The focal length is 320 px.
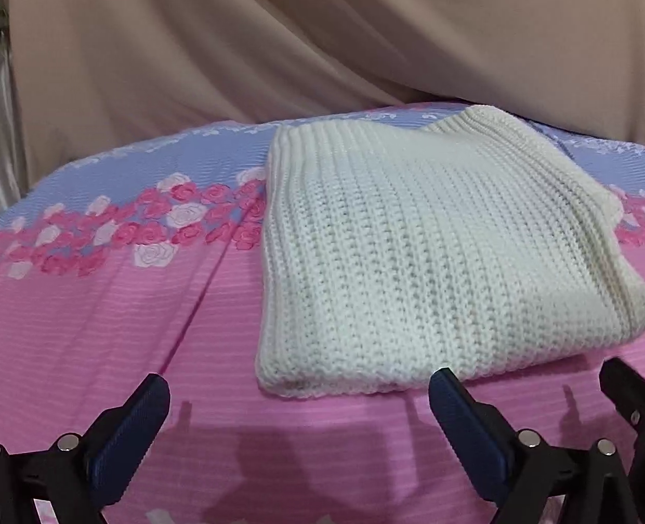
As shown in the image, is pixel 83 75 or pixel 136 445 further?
pixel 83 75

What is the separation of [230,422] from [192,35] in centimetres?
52.4

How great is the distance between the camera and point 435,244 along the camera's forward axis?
0.130 metres

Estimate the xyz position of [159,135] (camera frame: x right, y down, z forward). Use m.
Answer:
(-0.294, -0.238, 0.502)

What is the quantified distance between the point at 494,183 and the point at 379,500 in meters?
0.173

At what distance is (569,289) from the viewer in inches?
4.56

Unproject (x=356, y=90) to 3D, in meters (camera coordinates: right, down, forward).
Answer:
(0.061, -0.287, 0.479)

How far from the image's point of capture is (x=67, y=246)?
241 millimetres

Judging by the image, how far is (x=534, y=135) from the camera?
7.49 inches

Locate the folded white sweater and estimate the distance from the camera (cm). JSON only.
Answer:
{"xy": [433, 264], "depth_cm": 12.8}

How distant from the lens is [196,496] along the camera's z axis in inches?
3.75

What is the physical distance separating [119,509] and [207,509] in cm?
4.3

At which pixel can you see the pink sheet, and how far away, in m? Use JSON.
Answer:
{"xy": [64, 337], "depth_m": 0.159}

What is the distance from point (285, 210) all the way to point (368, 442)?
0.365 feet

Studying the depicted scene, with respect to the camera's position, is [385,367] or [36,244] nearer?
[385,367]

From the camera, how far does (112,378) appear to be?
140mm

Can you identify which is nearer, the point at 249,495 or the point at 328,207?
the point at 249,495

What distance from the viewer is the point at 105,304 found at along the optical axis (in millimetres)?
182

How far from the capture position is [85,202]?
297 millimetres
